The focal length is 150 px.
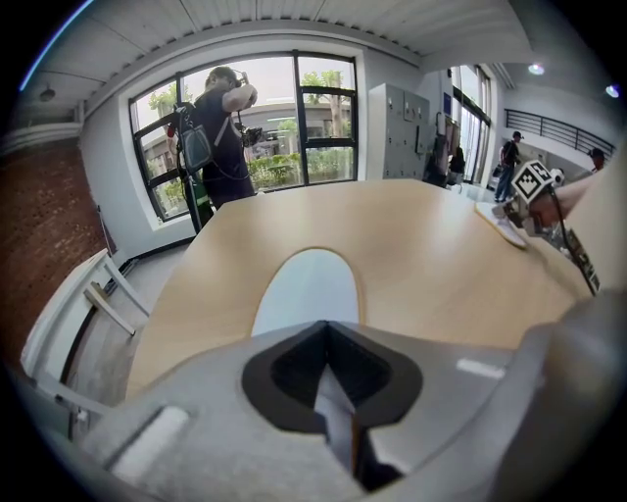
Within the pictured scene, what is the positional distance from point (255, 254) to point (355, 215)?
0.737 ft

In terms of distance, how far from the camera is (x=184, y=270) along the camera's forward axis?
0.656 ft

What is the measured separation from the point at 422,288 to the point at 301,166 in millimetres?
2260

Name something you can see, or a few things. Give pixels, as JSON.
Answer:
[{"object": "person", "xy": [220, 132]}, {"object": "white sole", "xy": [308, 289]}, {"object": "window", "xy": [322, 118]}]

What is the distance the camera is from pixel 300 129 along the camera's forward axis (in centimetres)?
168.4

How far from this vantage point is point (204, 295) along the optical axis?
0.156m

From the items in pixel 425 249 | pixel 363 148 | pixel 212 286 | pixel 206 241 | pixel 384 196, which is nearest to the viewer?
pixel 212 286

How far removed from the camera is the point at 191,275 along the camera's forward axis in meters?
0.189

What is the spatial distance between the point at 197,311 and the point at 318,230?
0.738ft

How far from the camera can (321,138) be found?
6.061 ft

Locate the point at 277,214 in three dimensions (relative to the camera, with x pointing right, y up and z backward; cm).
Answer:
(-10.6, 8.3, -35.9)

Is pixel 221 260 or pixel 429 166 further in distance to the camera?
pixel 429 166

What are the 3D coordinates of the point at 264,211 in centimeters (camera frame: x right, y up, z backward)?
(-15.4, 10.0, -38.7)

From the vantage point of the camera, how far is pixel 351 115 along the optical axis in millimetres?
1737

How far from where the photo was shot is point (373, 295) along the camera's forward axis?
5.76 inches

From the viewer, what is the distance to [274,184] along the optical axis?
2054mm

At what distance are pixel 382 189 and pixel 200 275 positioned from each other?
588mm

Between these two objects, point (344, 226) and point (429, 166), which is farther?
point (429, 166)
